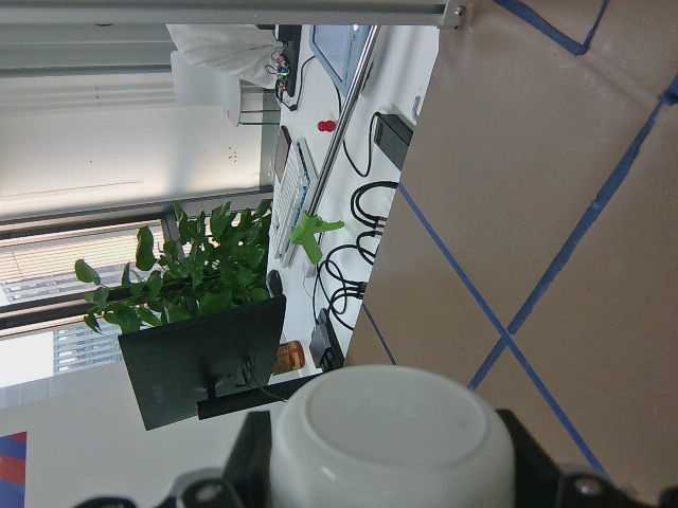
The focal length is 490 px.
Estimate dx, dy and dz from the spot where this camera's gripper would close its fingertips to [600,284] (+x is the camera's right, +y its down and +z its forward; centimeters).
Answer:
(18.2, -3.5, 20.8)

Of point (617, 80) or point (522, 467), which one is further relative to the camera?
point (617, 80)

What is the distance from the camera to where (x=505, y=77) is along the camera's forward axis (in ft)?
1.381

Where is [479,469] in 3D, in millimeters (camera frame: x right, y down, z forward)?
(31, 49, 112)

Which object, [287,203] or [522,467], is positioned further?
[287,203]

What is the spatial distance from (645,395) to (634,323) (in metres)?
0.052

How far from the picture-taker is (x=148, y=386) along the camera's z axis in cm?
103.7

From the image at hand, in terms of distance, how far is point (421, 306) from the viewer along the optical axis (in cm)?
62.0

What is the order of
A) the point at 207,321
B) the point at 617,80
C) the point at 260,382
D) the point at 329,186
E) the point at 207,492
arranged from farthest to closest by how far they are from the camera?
1. the point at 260,382
2. the point at 329,186
3. the point at 207,321
4. the point at 617,80
5. the point at 207,492

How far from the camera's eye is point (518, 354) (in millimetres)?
466

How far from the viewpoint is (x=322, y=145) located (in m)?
1.030

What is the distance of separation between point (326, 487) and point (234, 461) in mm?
26

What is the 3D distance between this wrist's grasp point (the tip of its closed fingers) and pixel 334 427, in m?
0.042

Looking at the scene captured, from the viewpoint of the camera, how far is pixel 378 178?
826mm

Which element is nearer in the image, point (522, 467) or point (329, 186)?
point (522, 467)

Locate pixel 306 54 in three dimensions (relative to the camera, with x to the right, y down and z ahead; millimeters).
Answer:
(-72, -417, 1029)

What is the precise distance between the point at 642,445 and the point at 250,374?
36.26 inches

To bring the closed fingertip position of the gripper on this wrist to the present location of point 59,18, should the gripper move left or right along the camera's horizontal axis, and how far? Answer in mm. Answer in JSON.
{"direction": "left", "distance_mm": 191}

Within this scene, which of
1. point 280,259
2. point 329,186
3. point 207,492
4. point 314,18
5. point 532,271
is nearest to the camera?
point 207,492

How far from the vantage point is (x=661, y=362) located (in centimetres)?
33.2

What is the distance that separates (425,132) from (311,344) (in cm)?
80.2

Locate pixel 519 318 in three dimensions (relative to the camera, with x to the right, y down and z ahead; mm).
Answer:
(165, 59, 456)

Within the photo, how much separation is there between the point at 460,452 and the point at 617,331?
0.992ft

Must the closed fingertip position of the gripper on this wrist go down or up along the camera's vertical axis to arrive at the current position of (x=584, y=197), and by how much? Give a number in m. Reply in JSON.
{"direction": "up", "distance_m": 0.100}

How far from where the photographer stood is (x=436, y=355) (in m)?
0.604

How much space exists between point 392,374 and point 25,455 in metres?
2.694

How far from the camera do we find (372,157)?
0.828m
